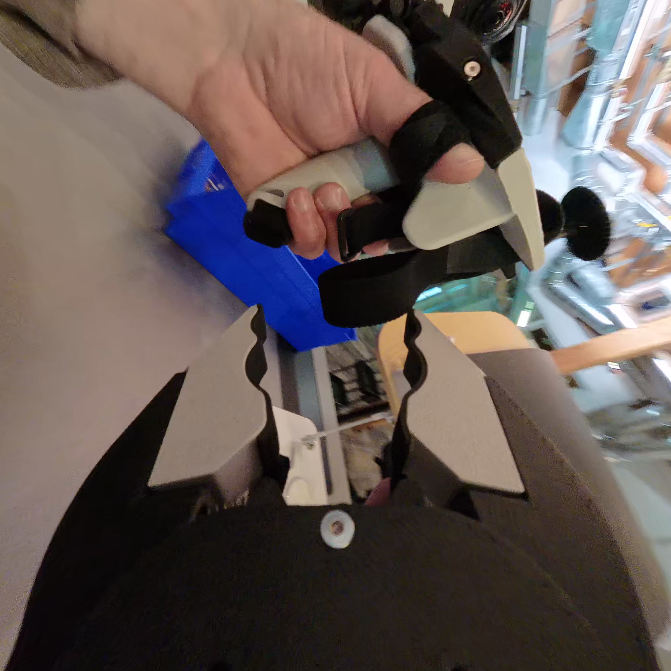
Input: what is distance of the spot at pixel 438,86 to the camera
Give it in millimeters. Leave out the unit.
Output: 122
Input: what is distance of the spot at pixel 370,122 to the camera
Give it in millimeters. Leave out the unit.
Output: 129
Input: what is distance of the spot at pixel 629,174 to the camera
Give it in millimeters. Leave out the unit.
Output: 2223
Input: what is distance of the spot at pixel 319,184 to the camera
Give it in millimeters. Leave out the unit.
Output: 151
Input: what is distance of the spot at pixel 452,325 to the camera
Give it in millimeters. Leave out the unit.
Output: 334
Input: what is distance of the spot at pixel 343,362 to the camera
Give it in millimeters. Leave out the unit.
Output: 3274
